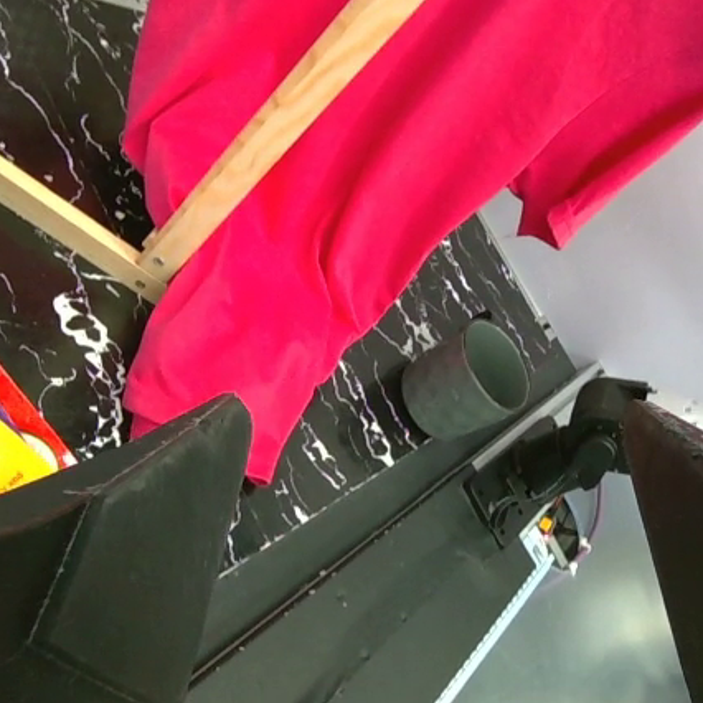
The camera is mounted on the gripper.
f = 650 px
Forward distance along the gripper's pointing direction, fingertips to the red cloth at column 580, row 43?
[A] 0.482 metres [B] 0.677 metres [C] 0.343 metres
C

Is the red cloth right of the gripper or left of it?
[A] right [B] left
A

